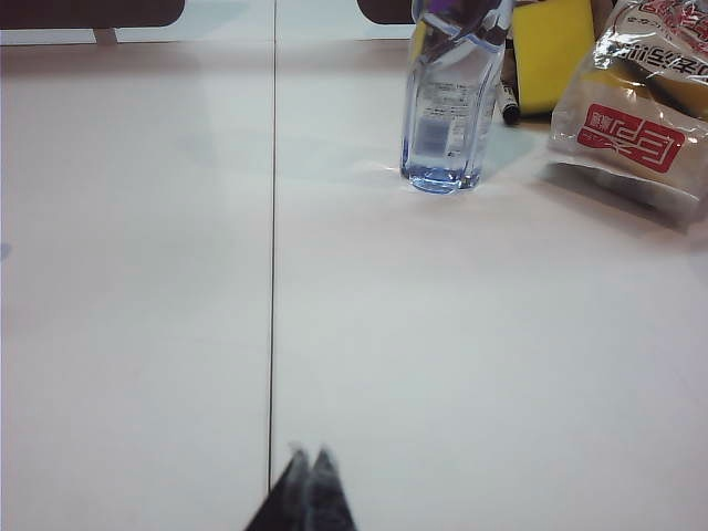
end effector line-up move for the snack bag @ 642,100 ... Right: 18.1 cm; up: 0.3 cm
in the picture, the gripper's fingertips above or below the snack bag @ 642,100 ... Below
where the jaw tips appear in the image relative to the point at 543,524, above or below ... Above
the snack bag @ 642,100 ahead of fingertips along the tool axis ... 26.7 cm
